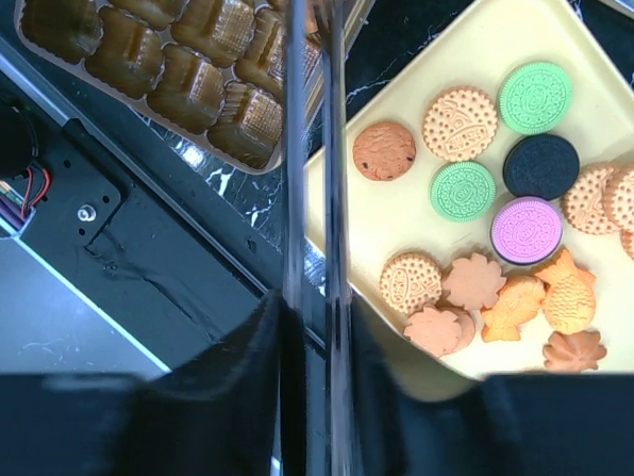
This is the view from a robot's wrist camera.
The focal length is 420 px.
Which of the point at (x=87, y=260) and the point at (x=511, y=218) is at the greater distance from the camera? Answer in a sentence.
Depth comparison of the point at (x=87, y=260) and the point at (x=511, y=218): the farther is the point at (x=87, y=260).
I'd like the distance from the camera to the point at (x=234, y=291). No need to be exact. Answer in a sentence.
The distance between the lens and the point at (x=234, y=291) is 354 mm.
Which of the point at (x=189, y=390) and the point at (x=493, y=184) is the camera farther from? Answer in a sentence.
When the point at (x=189, y=390) and the point at (x=493, y=184) are compared by camera distance, the farther is the point at (x=493, y=184).
Tell me the distance between the camera and the point at (x=206, y=278). No need to be exact. Answer in a sentence.
Measured from the camera, the point at (x=206, y=278) is 353 mm away.
